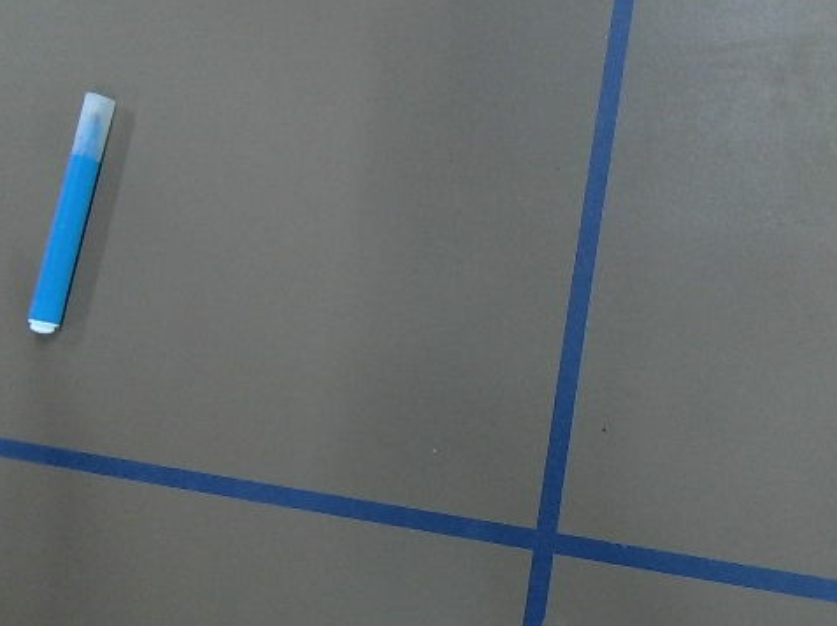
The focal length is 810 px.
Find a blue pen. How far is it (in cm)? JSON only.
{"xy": [65, 235], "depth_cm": 43.8}
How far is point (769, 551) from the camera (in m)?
0.376
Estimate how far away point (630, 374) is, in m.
0.395
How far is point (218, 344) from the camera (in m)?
0.429
